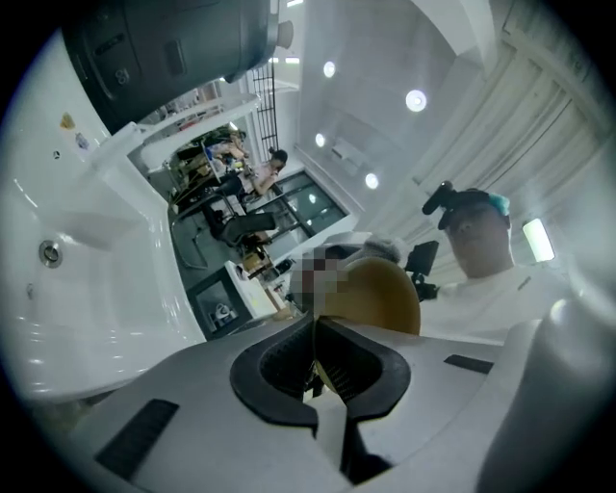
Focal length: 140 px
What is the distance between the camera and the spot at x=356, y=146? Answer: About 3.5 m.
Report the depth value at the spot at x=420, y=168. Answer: About 1.3 m.
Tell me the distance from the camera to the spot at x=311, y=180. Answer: About 5.6 m.
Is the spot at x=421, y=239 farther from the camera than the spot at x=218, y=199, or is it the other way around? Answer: The spot at x=421, y=239.
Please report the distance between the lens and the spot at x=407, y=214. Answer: About 1.8 m.
